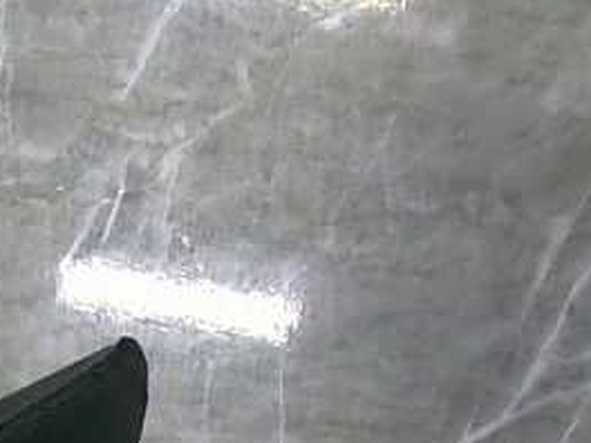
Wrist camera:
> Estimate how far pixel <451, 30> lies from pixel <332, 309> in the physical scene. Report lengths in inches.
Just about 3.5in.
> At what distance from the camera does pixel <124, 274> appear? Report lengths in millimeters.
269mm, roughly.
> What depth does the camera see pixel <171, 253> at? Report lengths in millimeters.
266mm from the camera.
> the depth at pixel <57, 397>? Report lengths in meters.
About 0.122m from the camera.
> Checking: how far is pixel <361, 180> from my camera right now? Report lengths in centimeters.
It's 25.6cm away.
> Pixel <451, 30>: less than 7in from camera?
no
